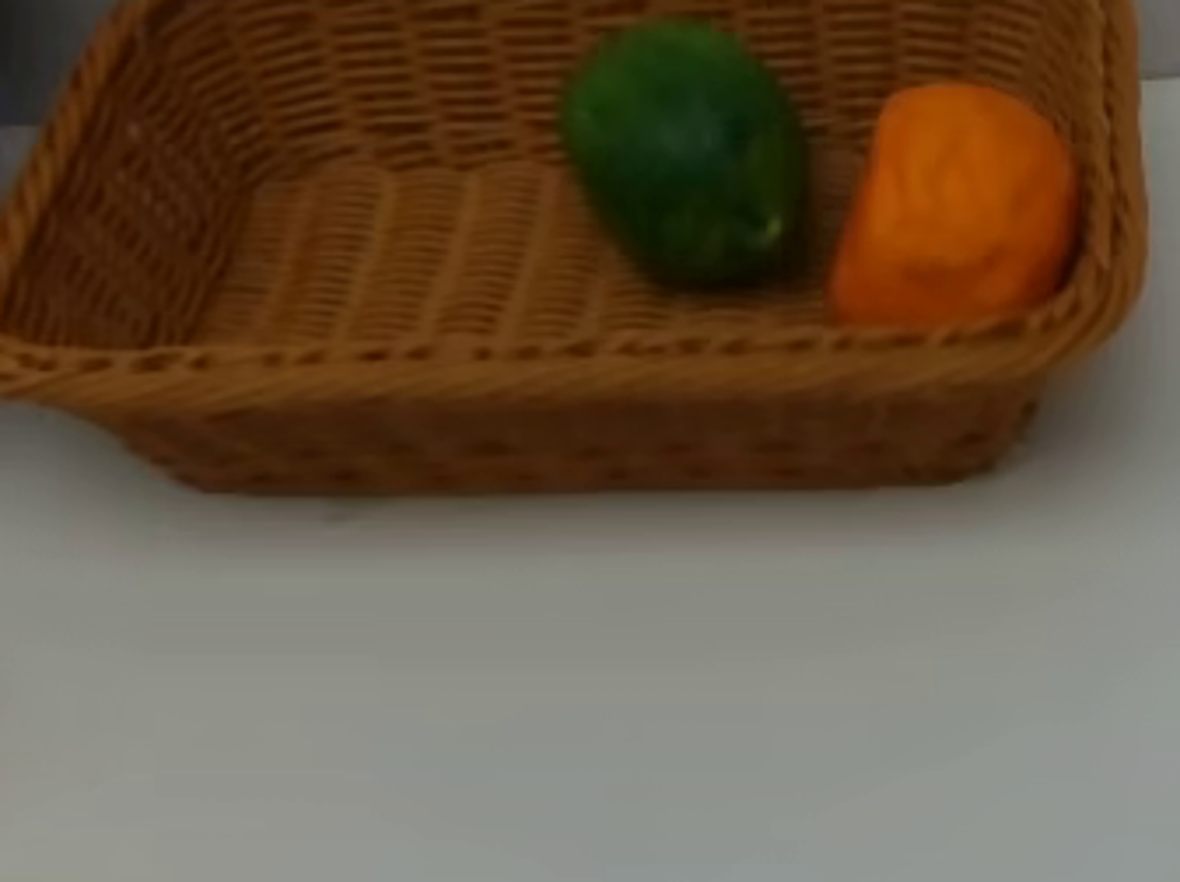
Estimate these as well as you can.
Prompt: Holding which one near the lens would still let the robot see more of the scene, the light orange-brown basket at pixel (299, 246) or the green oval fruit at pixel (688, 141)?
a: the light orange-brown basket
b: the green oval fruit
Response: b

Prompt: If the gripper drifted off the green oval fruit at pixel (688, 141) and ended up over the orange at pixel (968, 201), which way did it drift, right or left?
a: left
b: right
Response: b

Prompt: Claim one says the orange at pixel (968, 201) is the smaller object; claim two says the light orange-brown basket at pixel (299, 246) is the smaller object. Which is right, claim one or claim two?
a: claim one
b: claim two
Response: a

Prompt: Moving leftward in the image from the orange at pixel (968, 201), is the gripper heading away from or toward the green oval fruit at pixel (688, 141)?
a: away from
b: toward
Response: b

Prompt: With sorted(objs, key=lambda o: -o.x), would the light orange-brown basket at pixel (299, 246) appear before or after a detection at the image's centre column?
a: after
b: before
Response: a

